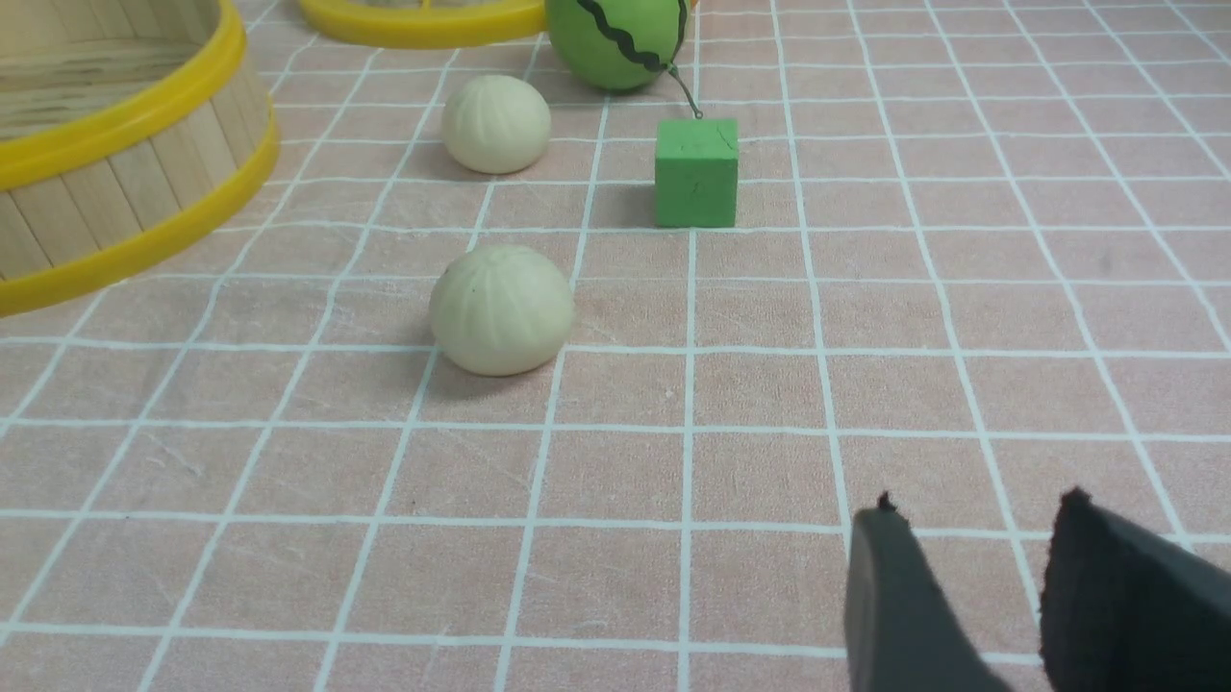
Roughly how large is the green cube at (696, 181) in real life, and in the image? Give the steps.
Physical size ≈ 4.8 cm
Edges: (696, 119), (696, 226)
Size in the image = 226 − 119 = 107 px
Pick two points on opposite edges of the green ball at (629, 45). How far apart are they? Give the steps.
Physical size ≈ 7.0 cm
Edges: (552, 45), (681, 45)
Size in the image = 681 − 552 = 129 px
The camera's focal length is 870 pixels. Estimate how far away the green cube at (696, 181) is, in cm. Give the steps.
Depth = focal length × physical size / size in the image = 870 × 4.8 / 107 = 39.0 cm
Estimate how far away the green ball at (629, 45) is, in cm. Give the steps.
Depth = focal length × physical size / size in the image = 870 × 7.0 / 129 = 47.2 cm
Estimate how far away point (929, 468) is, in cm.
28.8
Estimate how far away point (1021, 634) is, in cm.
24.4
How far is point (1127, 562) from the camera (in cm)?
9.3
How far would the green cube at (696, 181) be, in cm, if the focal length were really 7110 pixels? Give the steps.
Depth = focal length × physical size / size in the image = 7110 × 4.8 / 107 = 319.0 cm
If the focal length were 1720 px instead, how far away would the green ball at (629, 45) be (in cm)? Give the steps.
Depth = focal length × physical size / size in the image = 1720 × 7.0 / 129 = 93.3 cm
